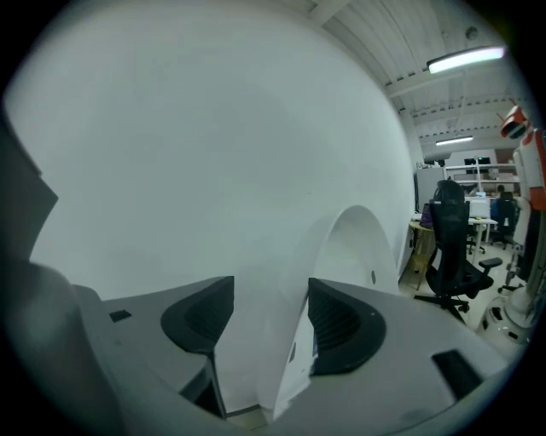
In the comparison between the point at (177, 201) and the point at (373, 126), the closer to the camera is the point at (177, 201).
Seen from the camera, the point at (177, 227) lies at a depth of 17.9 cm.
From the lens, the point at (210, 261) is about 20.2 cm away.
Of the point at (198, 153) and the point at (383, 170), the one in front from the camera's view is the point at (198, 153).
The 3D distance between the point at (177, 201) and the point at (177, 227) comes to 4.2 cm.
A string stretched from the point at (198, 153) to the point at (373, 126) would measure 88.5 cm.
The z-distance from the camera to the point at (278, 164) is 25.5 cm.
